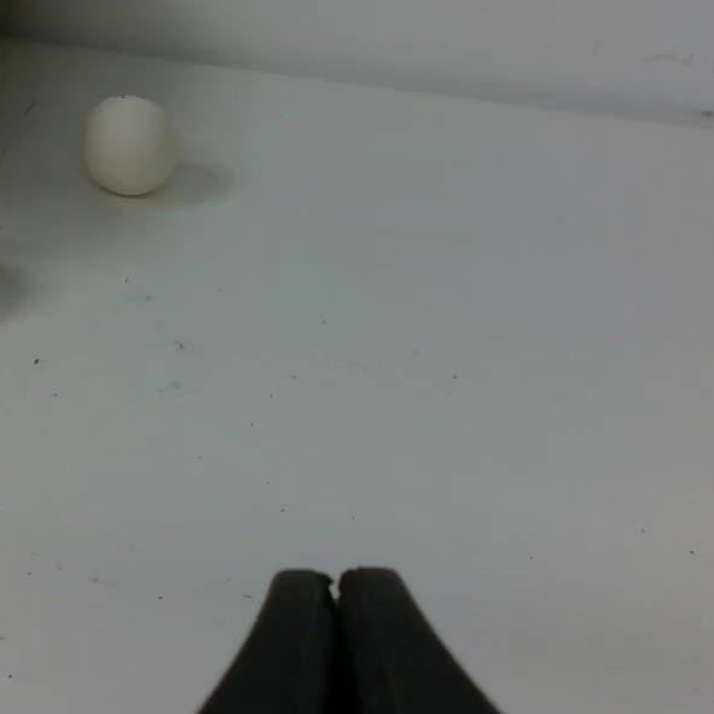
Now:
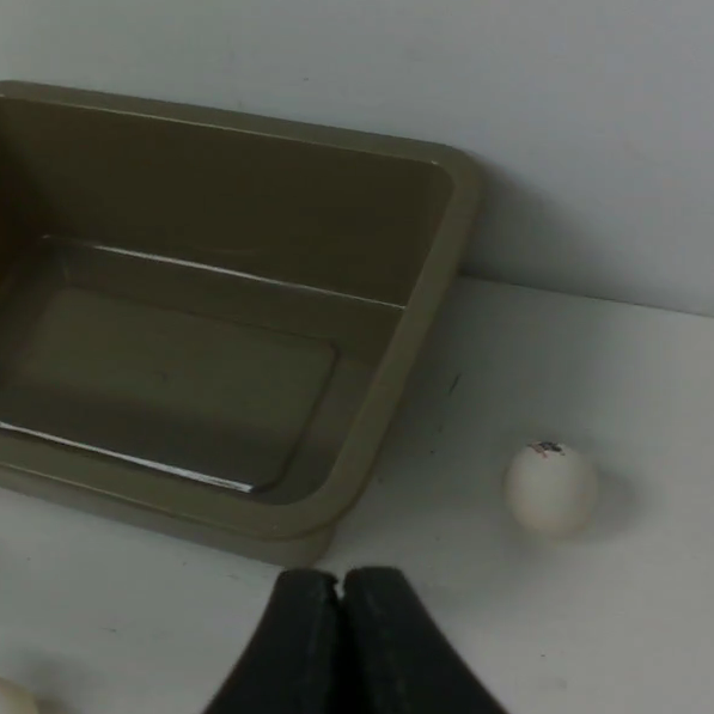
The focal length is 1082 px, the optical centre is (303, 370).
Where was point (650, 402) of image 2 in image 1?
[227, 122]
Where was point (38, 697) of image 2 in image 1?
out of view
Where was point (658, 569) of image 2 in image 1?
[242, 221]
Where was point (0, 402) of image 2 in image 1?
out of view
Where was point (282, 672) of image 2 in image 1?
on the gripper
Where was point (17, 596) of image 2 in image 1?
out of view
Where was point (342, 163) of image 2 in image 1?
out of view
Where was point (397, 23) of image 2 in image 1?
out of view
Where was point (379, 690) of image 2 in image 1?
on the gripper
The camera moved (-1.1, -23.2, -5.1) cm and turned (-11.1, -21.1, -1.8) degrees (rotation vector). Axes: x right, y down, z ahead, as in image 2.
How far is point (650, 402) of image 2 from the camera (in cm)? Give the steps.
Match in image 1: (227, 122)
Lens distortion: small
Without the rotation = (227, 122) rotated by (11.1, 21.1, 1.8) degrees = (658, -128)
Parallax in y = -128 - 402 = -530 px
Pixels from centre = -128 - 370 = -498 px
Depth = (focal length * move down - pixels from centre * move ahead) / parallax = (1082 * (-23.2) - (-498) * (-5.1)) / (-530) = (-25102.4 - 2539.8) / (-530) = -27642.2 / (-530) = 52.2 cm
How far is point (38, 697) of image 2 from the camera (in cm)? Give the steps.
Match in image 1: out of view, so can't triangulate
Depth: about 46.4 cm
